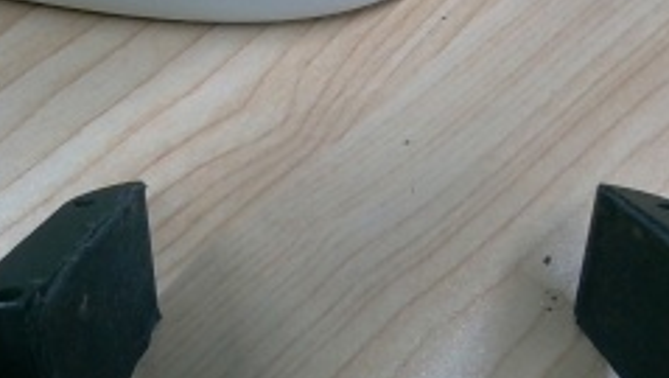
Is the spot at pixel (382, 334) nearer the camera than the spot at pixel (177, 116), or is it the reverse?
Answer: the spot at pixel (382, 334)
what depth is the spot at pixel (558, 242) at
Answer: 0.110 meters
Check whether the distance from the camera to the spot at pixel (401, 312) exceeds 0.07 meters. Answer yes or no.
Answer: yes
Could you estimate how far the spot at pixel (202, 357) is from the camera?
Answer: 0.098 meters
